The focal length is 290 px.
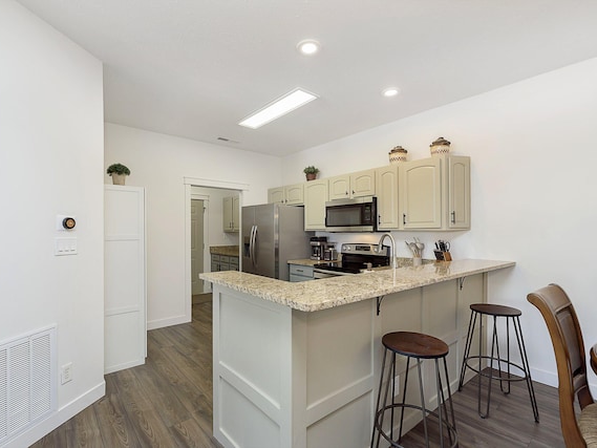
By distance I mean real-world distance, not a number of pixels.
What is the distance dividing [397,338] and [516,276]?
72.1 inches

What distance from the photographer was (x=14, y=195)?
5.58 feet

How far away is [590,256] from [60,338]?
4.05m

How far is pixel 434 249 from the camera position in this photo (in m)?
3.39

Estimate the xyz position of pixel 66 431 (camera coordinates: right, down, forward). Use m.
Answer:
(-1.54, 1.38, 1.89)

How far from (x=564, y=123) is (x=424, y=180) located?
1.15 meters

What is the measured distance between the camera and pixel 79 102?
7.04 ft

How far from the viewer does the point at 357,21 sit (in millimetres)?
1914

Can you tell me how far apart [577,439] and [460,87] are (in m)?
2.76

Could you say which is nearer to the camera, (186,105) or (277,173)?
(186,105)

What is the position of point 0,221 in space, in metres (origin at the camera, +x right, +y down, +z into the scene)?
(-1.72, -0.01, 1.63)

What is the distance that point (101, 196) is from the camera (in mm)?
2310

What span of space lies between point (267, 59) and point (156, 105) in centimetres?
154

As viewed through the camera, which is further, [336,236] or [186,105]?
[336,236]

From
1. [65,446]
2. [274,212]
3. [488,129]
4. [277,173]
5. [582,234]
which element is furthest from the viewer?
[277,173]

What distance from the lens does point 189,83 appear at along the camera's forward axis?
2.66 metres

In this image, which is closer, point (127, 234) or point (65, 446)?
point (65, 446)

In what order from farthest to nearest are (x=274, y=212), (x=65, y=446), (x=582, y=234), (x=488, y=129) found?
(x=274, y=212) → (x=488, y=129) → (x=582, y=234) → (x=65, y=446)

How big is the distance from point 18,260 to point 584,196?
4.10 m

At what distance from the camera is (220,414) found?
1.87 meters

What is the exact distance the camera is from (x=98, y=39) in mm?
2040

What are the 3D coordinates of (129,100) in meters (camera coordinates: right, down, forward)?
(-1.77, -1.29, 3.00)

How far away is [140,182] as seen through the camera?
12.8 ft
